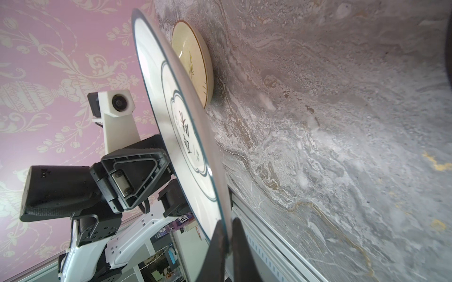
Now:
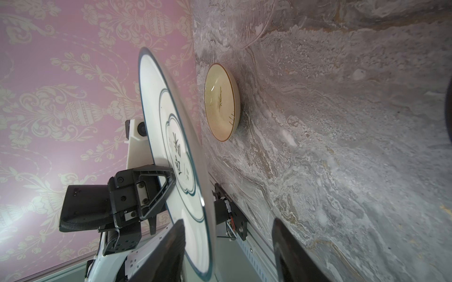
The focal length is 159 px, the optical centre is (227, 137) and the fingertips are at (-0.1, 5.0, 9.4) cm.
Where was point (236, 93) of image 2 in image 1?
[206, 56]
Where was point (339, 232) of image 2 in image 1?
[319, 192]
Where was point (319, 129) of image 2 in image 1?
[298, 87]
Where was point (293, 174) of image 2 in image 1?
[273, 140]
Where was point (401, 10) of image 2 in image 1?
out of view
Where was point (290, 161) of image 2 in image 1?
[269, 127]
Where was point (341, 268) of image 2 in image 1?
[322, 225]
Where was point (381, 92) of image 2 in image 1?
[369, 30]
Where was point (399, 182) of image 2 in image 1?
[382, 134]
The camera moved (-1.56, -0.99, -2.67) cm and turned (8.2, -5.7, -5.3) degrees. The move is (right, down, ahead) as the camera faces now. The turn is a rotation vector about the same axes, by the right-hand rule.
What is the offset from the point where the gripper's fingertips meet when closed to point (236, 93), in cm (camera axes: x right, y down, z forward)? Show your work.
In image 1: (206, 56)
Lens distortion: small, but non-square pixels can throw off triangulation
Depth ~ 32.3 cm
Right of the camera ~ 1.8 cm
Down from the camera ~ -8.5 cm
Offset = (right, down, depth) - fingertips = (1.8, -8.5, 32.3) - (-0.1, 5.0, 9.4) = (1.9, -13.5, 22.9) cm
Between the fingers? no
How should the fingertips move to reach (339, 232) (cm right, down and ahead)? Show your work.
In image 1: (319, 192)
Lens distortion: small
Without the rotation = (319, 192) rotated by (-8.2, 5.7, 5.3) degrees = (342, 234)
Parallax in x = 342 - 339 = 3 px, too small to triangulate
Depth ~ 20.0 cm
Right of the camera ~ 14.1 cm
Down from the camera ~ 11.2 cm
Offset = (right, down, depth) - fingertips = (14.1, 11.2, 20.0) - (-0.1, 5.0, 9.4) = (14.2, 6.2, 10.6) cm
Between the fingers? no
